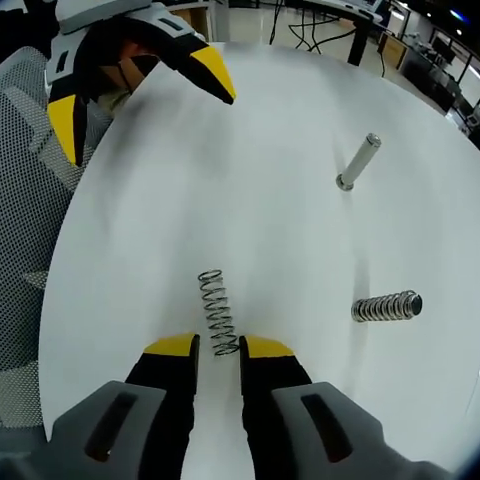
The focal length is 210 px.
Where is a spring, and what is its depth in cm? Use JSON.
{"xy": [219, 312], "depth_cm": 13.0}
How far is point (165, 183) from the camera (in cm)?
16.4
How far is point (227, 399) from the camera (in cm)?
11.0
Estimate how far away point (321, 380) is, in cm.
10.9
